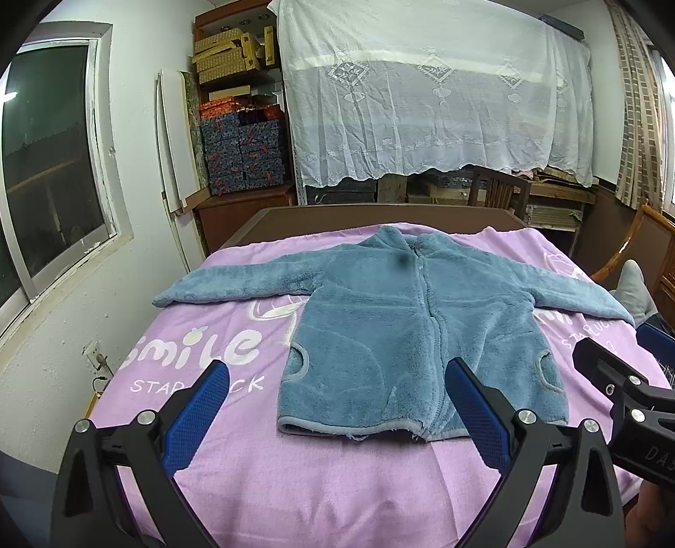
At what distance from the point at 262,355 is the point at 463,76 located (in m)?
1.48

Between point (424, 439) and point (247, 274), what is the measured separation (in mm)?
385

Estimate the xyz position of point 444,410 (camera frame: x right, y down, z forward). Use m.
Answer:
(0.098, 0.123, 0.204)

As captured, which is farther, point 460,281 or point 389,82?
point 389,82

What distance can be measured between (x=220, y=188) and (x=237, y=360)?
1.51m

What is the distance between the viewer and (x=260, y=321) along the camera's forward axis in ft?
1.22

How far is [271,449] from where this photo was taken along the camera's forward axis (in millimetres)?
204

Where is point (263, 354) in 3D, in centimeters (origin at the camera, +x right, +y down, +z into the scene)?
(-9.4, 10.1, 31.7)

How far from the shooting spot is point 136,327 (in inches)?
39.28

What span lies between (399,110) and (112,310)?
1.62 m

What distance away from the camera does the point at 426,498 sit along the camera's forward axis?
0.15 metres

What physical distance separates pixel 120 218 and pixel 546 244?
1652mm

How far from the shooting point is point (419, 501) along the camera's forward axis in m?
0.15

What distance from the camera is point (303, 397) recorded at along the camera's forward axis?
0.780ft

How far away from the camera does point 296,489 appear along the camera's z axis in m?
0.17

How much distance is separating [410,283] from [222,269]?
348 millimetres

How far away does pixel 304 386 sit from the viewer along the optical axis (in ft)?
0.82

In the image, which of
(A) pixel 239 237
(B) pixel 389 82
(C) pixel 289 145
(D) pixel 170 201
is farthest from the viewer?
(C) pixel 289 145

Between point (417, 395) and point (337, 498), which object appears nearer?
point (337, 498)

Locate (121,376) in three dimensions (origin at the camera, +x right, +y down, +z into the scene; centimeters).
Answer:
(-30.8, 14.3, 26.3)

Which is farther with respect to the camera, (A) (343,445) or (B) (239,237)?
(B) (239,237)

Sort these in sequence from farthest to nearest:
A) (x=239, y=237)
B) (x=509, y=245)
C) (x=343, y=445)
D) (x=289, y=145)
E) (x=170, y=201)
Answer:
(x=289, y=145), (x=170, y=201), (x=239, y=237), (x=509, y=245), (x=343, y=445)

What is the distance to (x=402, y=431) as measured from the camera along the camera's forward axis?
0.21 meters
